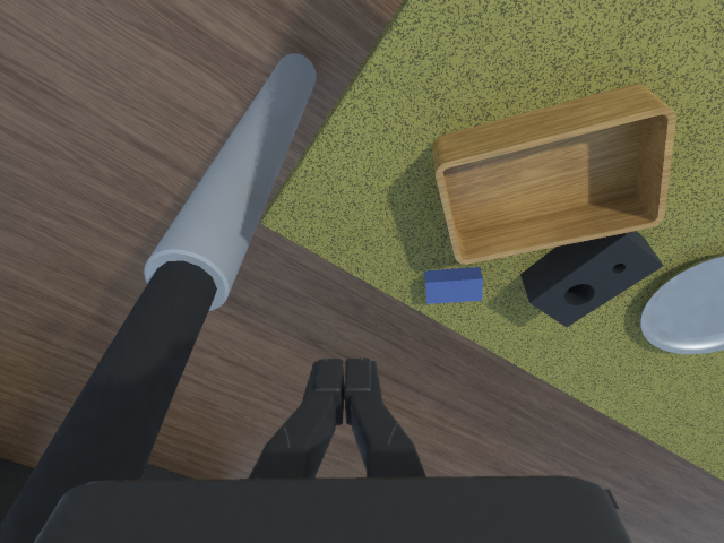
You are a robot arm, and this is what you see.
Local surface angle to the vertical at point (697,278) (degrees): 90
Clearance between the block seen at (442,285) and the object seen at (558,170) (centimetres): 4.6
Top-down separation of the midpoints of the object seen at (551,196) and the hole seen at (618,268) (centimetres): 11.0
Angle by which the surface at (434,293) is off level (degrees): 0
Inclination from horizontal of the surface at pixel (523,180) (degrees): 0
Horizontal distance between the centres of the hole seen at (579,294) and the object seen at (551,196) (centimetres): 12.3
